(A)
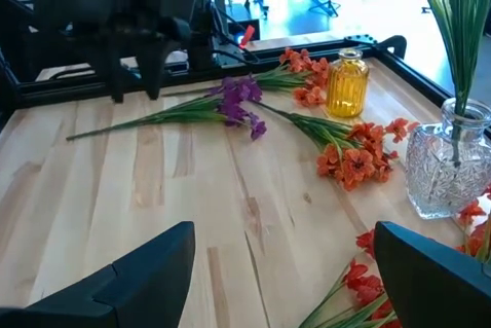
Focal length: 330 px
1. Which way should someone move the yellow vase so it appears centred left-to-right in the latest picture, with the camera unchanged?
left
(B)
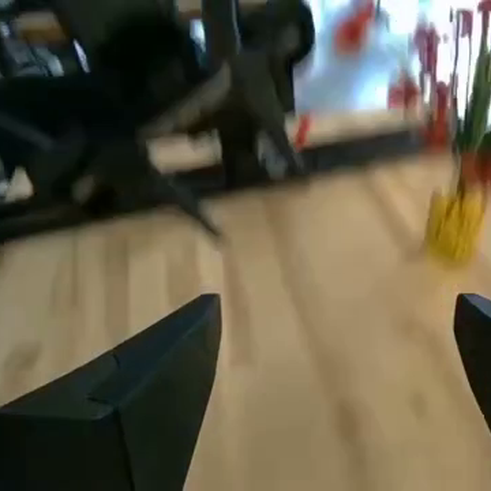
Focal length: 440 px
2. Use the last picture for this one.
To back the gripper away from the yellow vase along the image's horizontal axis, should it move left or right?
left
